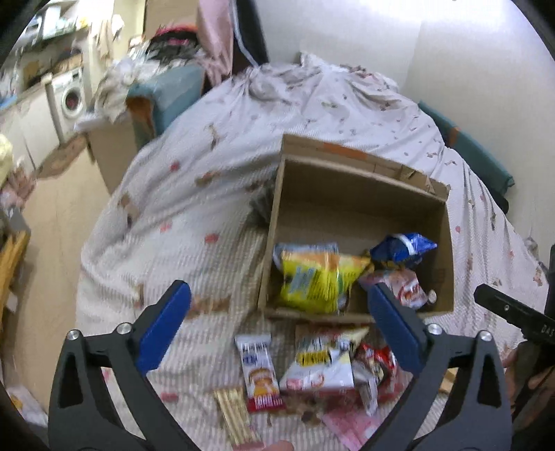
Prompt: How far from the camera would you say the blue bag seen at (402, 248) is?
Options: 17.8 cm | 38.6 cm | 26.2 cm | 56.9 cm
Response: 26.2 cm

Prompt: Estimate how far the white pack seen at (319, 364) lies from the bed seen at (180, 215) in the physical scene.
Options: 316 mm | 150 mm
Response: 316 mm

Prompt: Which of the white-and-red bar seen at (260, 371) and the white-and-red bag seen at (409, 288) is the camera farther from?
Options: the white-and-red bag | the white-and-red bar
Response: the white-and-red bag

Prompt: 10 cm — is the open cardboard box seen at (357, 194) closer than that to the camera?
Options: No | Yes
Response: No

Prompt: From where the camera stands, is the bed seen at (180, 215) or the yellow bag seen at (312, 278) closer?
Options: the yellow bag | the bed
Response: the yellow bag

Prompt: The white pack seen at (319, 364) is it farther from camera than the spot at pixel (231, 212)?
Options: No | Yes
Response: No

